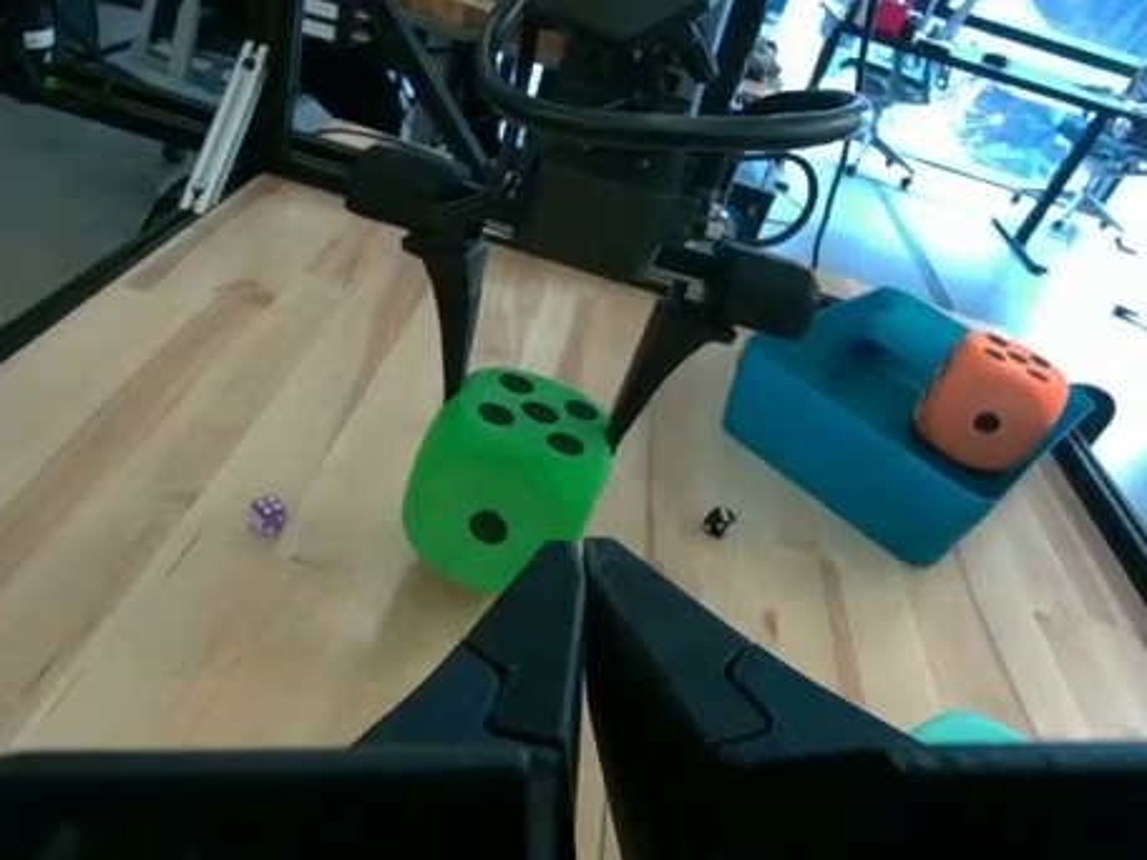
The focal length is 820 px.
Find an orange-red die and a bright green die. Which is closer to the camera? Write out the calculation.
Orange-red die: at (989, 411), depth ≈ 59.6 cm
Bright green die: at (514, 453), depth ≈ 33.7 cm
Compare the depths: 33.7 < 59.6
Closer to the camera: bright green die
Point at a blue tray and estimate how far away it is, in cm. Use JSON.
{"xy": [889, 348], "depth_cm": 72.1}
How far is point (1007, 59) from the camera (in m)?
3.659
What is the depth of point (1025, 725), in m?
0.429
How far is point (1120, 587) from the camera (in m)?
0.554
